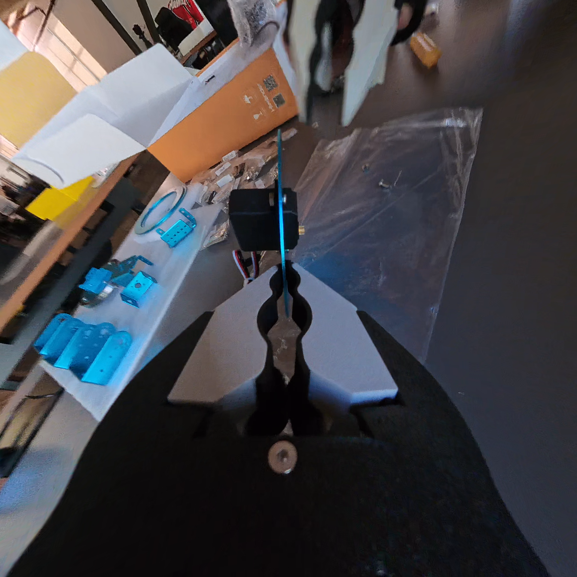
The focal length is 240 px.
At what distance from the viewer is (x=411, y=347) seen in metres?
0.148

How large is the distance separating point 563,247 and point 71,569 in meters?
0.220

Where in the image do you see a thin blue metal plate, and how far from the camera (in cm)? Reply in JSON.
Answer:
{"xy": [280, 199], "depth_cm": 12.8}

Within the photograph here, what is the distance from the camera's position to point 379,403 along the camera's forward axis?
64mm

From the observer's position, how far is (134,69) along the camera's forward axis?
616 mm

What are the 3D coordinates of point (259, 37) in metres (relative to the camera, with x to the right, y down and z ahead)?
(-0.054, -0.471, 0.454)

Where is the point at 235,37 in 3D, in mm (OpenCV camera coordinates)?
(-387, -1841, 1777)

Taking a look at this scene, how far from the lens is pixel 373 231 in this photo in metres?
0.205

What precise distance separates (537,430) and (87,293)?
55.0 centimetres

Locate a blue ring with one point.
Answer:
[162,212]

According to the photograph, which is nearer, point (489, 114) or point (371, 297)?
point (371, 297)

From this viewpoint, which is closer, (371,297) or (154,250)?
(371,297)

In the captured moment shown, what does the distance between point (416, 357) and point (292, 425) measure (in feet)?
0.298

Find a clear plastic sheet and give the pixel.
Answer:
(390, 224)

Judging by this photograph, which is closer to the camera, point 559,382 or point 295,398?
point 559,382

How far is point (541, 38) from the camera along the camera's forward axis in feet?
0.699

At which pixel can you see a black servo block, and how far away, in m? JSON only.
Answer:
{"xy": [259, 222], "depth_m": 0.143}

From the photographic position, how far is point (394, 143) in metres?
0.243

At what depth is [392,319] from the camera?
16.2cm

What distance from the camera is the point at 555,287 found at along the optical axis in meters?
0.128

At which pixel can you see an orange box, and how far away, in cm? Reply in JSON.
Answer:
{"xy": [224, 125], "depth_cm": 40.6}

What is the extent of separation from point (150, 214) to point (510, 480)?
561mm

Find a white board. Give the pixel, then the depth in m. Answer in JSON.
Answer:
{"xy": [162, 281], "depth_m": 0.343}
